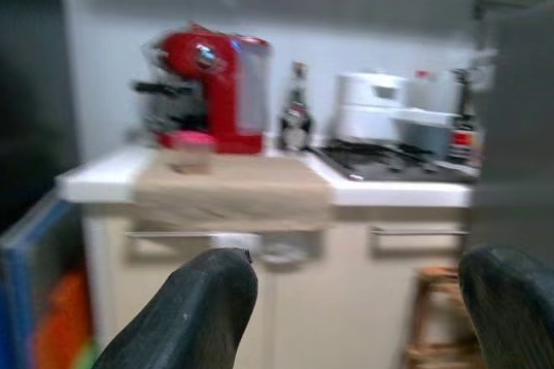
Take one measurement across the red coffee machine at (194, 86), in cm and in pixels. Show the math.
Physical size ≈ 27.4 cm
Opposite edges: (153, 81), (265, 96)
Size in the image = √((265 − 153)² + (96 − 81)²) = 113 px
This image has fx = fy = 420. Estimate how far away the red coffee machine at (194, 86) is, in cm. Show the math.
Depth = focal length × physical size ÷ size in the image = 420 × 27.4 ÷ 113 = 101.8 cm
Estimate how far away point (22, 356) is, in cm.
59.2
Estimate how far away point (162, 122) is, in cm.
98.6
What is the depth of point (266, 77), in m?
1.011
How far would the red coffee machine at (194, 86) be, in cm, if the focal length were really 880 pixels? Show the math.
Depth = focal length × physical size ÷ size in the image = 880 × 27.4 ÷ 113 = 213.4 cm
